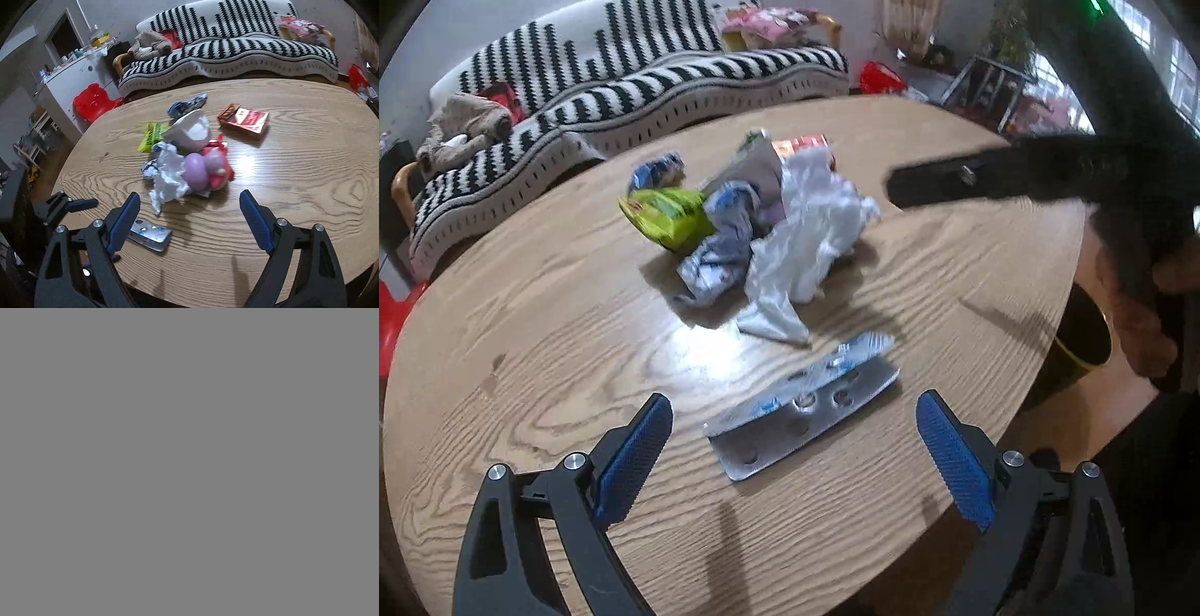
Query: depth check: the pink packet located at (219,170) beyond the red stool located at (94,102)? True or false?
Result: false
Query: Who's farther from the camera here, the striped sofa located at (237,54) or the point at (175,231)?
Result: striped sofa located at (237,54)
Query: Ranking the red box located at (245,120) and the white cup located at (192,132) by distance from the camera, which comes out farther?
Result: red box
